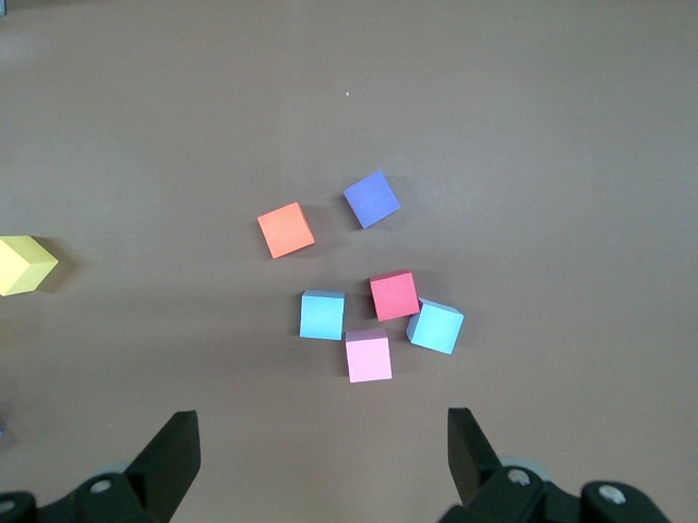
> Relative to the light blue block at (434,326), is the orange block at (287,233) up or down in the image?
up
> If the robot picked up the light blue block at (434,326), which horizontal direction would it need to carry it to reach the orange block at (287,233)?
left
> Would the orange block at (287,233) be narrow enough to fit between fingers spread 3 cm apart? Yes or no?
no
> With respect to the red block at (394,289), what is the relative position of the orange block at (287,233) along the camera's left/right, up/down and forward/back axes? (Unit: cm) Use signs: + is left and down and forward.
(+14.8, -7.7, -1.2)
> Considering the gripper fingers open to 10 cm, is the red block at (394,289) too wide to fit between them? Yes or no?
no
